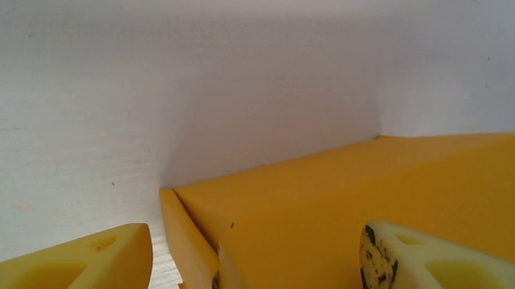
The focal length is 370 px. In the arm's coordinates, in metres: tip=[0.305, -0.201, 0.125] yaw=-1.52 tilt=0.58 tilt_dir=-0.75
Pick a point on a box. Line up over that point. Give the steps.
Box: at (240, 261)
Going straight down, the gripper lands at: (245, 229)
Gap right in the picture ≈ -0.004 m
Gap up in the picture ≈ -0.006 m
Picture right, in the arm's axes = (cos(yaw), sin(yaw)) = (cos(-1.52), sin(-1.52)) = (0.051, -0.999)
Picture up, in the arm's axes = (-sin(yaw), cos(yaw)) = (0.999, 0.051)
Move = gap right × picture right + gap up × picture up = -0.004 × (0.051, -0.999) + (-0.006) × (0.999, 0.051) = (-0.006, 0.004) m
Target = tip + move = (0.305, -0.201) + (-0.006, 0.004) = (0.299, -0.197) m
Distance to move = √((-0.006)² + 0.004²) = 0.007 m
Lined up before the move (within 0.02 m)? 0.007 < 0.02, so yes
